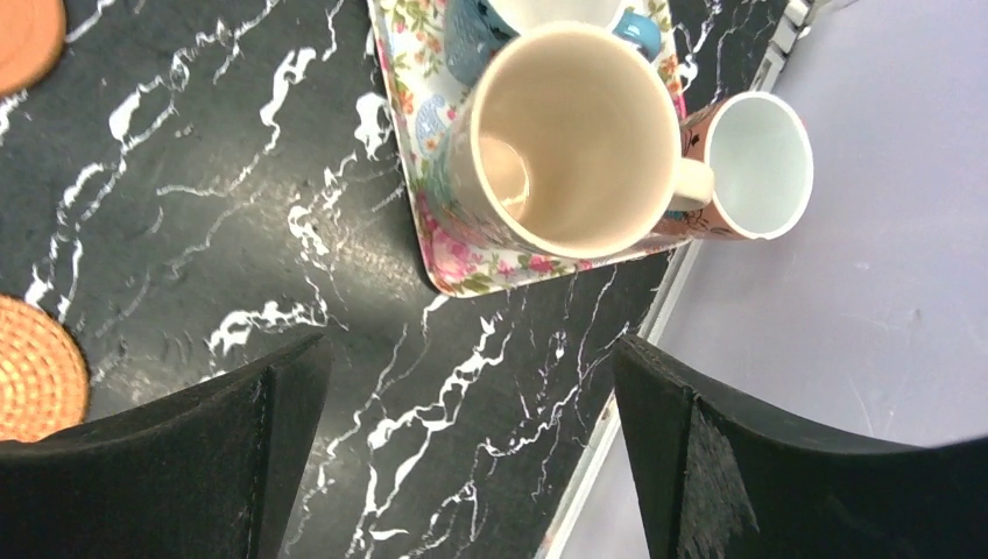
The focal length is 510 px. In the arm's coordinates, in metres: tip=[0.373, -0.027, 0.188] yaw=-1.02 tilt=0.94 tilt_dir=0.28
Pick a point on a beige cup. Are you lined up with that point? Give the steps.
Beige cup: pixel (560, 171)
Spot straight below the gripper: (382, 318)
Gap right in the image: about 0.094 m
Gap up in the image: about 0.086 m
Image right, in the arm's axes = (cos(yaw), sin(yaw)) = (cos(-1.02), sin(-1.02)) = (0.523, -0.852)
Image up, in the arm's axes = (-sin(yaw), cos(yaw)) = (0.852, 0.523)
Move = gap right * image right + gap up * image up = 0.094 * (0.523, -0.852) + 0.086 * (0.852, 0.523) = (0.122, -0.035) m
New position = tip + move = (0.373, -0.027) + (0.122, -0.035) = (0.495, -0.062) m
Distance to move = sqrt(0.122^2 + (-0.035)^2) = 0.127 m
Lined up (within 0.02 m)? 0.127 >= 0.02, so no
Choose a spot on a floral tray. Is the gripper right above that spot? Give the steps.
Floral tray: pixel (471, 270)
Spot straight below the gripper: (382, 318)
Gap right in the image: about 0.056 m
Gap up in the image: about 0.030 m
Image right, in the arm's axes = (cos(yaw), sin(yaw)) = (cos(-1.02), sin(-1.02)) = (0.523, -0.852)
Image up, in the arm's axes = (-sin(yaw), cos(yaw)) = (0.852, 0.523)
Move = gap right * image right + gap up * image up = 0.056 * (0.523, -0.852) + 0.030 * (0.852, 0.523) = (0.055, -0.032) m
New position = tip + move = (0.373, -0.027) + (0.055, -0.032) = (0.428, -0.059) m
Distance to move = sqrt(0.055^2 + (-0.032)^2) = 0.064 m
Lined up (within 0.02 m)? 0.064 >= 0.02, so no
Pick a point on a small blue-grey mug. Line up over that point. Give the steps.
Small blue-grey mug: pixel (488, 23)
Spot straight below the gripper: (382, 318)
Gap right in the image: about 0.032 m
Gap up in the image: about 0.139 m
Image right, in the arm's axes = (cos(yaw), sin(yaw)) = (cos(-1.02), sin(-1.02)) = (0.523, -0.852)
Image up, in the arm's axes = (-sin(yaw), cos(yaw)) = (0.852, 0.523)
Move = gap right * image right + gap up * image up = 0.032 * (0.523, -0.852) + 0.139 * (0.852, 0.523) = (0.135, 0.045) m
New position = tip + move = (0.373, -0.027) + (0.135, 0.045) = (0.508, 0.018) m
Distance to move = sqrt(0.135^2 + 0.045^2) = 0.142 m
Lined up before moving (within 0.02 m)? 0.142 >= 0.02, so no
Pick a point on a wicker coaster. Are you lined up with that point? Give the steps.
Wicker coaster: pixel (42, 366)
Spot straight below the gripper: (382, 318)
Gap right in the image: about -0.170 m
Gap up in the image: about -0.020 m
Image right, in the arm's axes = (cos(yaw), sin(yaw)) = (cos(-1.02), sin(-1.02)) = (0.523, -0.852)
Image up, in the arm's axes = (-sin(yaw), cos(yaw)) = (0.852, 0.523)
Move = gap right * image right + gap up * image up = -0.170 * (0.523, -0.852) + (-0.020) * (0.852, 0.523) = (-0.106, 0.134) m
New position = tip + move = (0.373, -0.027) + (-0.106, 0.134) = (0.267, 0.107) m
Distance to move = sqrt((-0.106)^2 + 0.134^2) = 0.171 m
Lined up (within 0.02 m)? 0.171 >= 0.02, so no
